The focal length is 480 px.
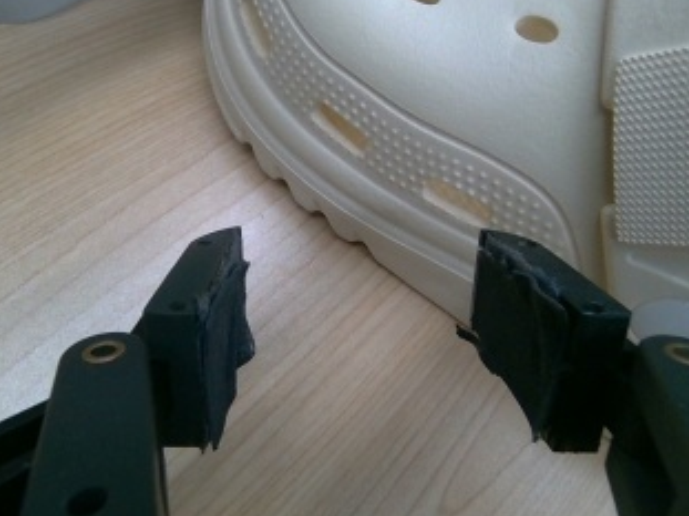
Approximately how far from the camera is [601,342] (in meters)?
0.073

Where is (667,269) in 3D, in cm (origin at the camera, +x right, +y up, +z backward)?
(6.9, -0.2, -10.8)

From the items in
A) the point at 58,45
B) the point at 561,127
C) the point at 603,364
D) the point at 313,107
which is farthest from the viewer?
the point at 58,45

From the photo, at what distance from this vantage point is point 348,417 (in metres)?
0.137

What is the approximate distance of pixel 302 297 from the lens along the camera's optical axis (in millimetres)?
146

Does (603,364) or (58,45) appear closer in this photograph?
(603,364)

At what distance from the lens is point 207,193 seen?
0.149 metres

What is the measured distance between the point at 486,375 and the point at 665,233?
0.227 feet

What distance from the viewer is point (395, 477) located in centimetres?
13.5

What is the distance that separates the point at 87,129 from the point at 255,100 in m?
0.055

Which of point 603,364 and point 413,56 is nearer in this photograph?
point 603,364

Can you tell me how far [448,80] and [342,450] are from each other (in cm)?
10.0

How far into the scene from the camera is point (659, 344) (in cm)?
7.2

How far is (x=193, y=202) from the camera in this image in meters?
0.147

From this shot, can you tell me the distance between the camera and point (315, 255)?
151mm

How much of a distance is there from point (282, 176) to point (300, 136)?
0.017 meters

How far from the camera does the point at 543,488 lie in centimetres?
14.6

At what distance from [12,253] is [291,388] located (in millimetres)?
87

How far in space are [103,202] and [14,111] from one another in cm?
4.1

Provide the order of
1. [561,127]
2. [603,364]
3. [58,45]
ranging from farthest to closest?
[58,45], [561,127], [603,364]

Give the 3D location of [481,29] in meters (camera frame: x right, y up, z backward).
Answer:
(0.031, 0.053, -0.113)

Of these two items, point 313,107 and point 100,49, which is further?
point 100,49

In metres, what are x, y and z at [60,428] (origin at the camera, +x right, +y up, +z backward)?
(-0.033, -0.020, -0.053)
